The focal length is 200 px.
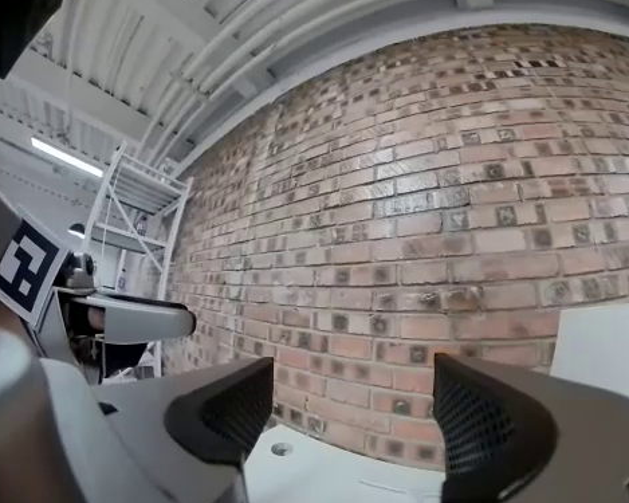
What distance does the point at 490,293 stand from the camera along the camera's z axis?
311 millimetres

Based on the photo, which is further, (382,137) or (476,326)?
(382,137)

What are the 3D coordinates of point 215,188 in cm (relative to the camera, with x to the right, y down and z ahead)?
(-63.6, -39.2, 123.4)

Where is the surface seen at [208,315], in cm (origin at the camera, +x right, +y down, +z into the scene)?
(-50.3, 29.6, 90.8)

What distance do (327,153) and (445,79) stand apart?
516mm

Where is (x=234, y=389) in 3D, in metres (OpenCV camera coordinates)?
(-0.029, 0.047, 0.062)

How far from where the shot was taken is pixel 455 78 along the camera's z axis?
0.46 meters

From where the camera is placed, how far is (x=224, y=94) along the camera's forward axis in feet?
5.77

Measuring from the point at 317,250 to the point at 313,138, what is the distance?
0.49 metres

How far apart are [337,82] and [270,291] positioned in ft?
3.31

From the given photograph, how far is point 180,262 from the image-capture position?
4.262 ft

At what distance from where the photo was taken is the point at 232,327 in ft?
2.54

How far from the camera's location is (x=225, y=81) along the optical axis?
1213 mm

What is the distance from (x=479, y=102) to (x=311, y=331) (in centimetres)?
85.6

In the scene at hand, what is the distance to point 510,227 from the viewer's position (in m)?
0.31

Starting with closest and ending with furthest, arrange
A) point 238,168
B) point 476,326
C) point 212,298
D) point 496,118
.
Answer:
1. point 476,326
2. point 496,118
3. point 212,298
4. point 238,168

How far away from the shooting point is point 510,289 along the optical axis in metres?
0.29

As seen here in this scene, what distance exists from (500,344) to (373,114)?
2.593ft

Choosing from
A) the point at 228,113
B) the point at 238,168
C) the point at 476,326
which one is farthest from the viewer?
the point at 228,113

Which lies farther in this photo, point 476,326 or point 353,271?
point 353,271

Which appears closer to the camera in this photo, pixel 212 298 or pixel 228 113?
pixel 212 298

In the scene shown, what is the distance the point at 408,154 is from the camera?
0.50m

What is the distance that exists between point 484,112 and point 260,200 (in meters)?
0.88
